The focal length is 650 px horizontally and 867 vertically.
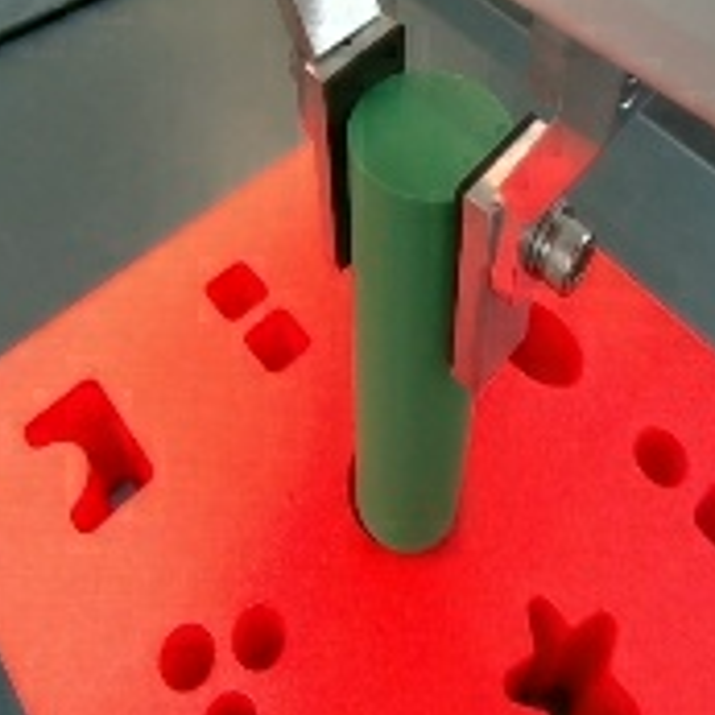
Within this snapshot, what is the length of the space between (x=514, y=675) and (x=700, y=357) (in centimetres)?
11.8

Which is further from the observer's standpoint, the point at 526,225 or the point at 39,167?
the point at 39,167

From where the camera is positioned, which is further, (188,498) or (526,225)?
(188,498)

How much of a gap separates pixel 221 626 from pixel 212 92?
0.28m

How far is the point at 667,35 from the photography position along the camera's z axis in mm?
76

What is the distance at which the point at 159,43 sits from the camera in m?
0.41

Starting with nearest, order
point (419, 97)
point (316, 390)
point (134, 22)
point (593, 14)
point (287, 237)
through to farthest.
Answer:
point (593, 14) → point (419, 97) → point (316, 390) → point (287, 237) → point (134, 22)

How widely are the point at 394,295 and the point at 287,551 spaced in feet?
0.28

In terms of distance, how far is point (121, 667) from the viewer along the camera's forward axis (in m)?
0.17

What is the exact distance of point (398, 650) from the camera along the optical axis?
177 mm

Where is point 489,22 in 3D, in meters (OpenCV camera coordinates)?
(0.087, -0.163, 0.429)

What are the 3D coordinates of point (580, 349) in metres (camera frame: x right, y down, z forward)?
(0.082, -0.002, 0.232)

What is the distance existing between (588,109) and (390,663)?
0.396ft

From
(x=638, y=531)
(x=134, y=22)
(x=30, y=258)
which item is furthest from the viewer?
(x=134, y=22)

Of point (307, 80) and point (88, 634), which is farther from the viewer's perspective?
point (88, 634)

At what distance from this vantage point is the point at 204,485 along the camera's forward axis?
0.20 m

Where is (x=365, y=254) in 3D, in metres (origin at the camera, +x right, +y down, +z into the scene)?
(0.002, -0.016, 0.133)

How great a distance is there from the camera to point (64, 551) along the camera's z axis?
7.54 inches

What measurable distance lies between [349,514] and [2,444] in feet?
0.37

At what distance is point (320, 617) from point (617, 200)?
25.6 cm

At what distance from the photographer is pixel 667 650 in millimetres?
177

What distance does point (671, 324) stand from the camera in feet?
0.78

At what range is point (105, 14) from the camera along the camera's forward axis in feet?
1.40
